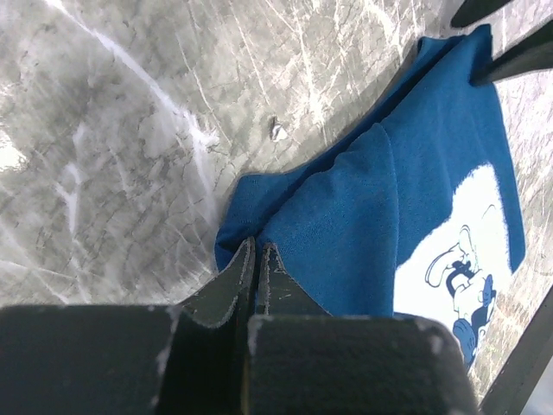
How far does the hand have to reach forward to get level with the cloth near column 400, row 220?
Along the tool axis, the cloth near column 400, row 220 sits beyond the tool tip by 3.6 cm.
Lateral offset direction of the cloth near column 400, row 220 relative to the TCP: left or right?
In the photo, the cloth near column 400, row 220 is found to the right of the gripper.
